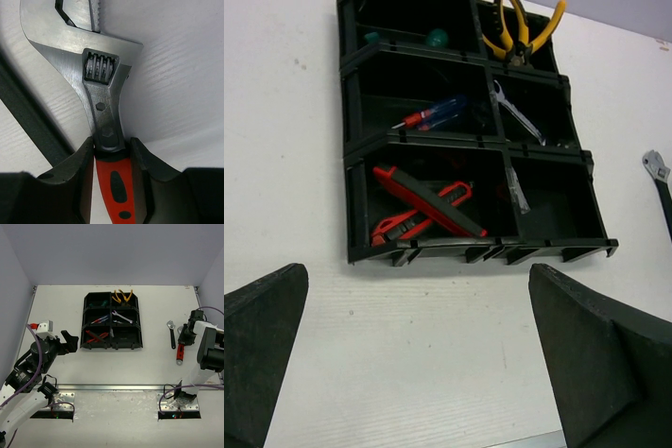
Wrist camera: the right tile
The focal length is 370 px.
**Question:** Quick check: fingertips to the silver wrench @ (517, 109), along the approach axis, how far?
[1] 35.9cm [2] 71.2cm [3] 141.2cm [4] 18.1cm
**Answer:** [1] 35.9cm

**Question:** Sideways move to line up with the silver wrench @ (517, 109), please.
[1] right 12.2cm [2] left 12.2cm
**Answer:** [1] right 12.2cm

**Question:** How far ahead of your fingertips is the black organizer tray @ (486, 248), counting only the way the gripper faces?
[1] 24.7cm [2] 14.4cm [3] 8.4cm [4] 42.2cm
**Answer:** [2] 14.4cm

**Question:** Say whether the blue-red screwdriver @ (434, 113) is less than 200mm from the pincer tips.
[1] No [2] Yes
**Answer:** [1] No

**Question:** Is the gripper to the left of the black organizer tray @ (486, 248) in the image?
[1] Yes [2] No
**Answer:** [1] Yes

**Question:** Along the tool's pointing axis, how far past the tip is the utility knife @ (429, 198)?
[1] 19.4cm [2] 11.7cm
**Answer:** [1] 19.4cm

